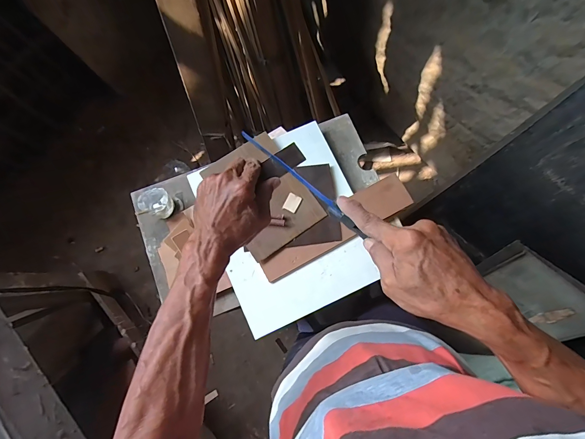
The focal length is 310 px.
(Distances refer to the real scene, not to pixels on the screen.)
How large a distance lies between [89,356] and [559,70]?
160.3cm

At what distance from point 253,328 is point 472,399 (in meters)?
0.473

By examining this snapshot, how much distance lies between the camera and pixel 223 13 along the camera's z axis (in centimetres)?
87.9

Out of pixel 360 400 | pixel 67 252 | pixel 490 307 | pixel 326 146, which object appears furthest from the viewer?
pixel 67 252

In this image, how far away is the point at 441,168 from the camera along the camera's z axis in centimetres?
125.8

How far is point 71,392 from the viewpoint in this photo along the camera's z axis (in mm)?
1012

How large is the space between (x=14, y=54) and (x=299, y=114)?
1042 millimetres

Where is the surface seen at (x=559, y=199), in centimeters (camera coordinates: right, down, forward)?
(53.7, -4.0, 62.2)

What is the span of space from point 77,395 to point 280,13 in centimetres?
138.1

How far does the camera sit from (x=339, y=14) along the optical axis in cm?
107.3

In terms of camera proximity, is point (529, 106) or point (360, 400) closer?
point (360, 400)

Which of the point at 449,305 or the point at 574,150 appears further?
the point at 574,150

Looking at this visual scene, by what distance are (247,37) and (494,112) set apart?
2.455 feet

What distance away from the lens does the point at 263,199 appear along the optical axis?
37.8 centimetres

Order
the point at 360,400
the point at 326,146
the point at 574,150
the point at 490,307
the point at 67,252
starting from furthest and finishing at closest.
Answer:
the point at 67,252 > the point at 326,146 > the point at 574,150 > the point at 360,400 > the point at 490,307

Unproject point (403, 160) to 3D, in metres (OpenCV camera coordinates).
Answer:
(0.478, -0.256, 1.335)

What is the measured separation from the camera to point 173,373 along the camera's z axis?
0.934 feet

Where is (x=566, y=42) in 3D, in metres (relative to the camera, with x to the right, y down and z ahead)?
(0.585, -0.377, 0.660)

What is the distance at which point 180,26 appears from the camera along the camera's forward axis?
0.694 metres

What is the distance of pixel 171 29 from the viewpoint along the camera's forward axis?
2.293 feet

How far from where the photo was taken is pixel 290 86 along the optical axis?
1.138 meters

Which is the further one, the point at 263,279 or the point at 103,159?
the point at 103,159

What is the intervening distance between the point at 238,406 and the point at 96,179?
43.72 inches
